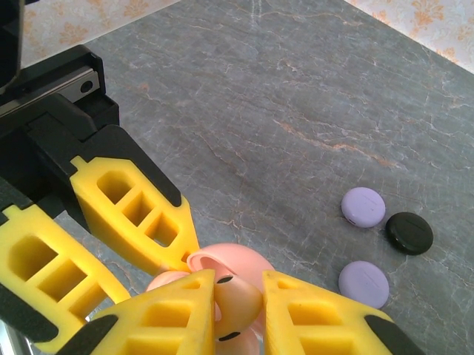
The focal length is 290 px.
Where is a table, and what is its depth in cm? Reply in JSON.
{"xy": [296, 89], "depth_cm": 45.7}
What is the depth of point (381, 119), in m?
0.42
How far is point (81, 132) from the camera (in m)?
0.10
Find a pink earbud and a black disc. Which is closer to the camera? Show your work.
Pink earbud: at (238, 305), depth ~ 8.5 cm
Black disc: at (409, 233), depth ~ 31.8 cm
Comparison: 8.5 < 31.8
Closer to the camera: pink earbud
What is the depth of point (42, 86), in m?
0.11
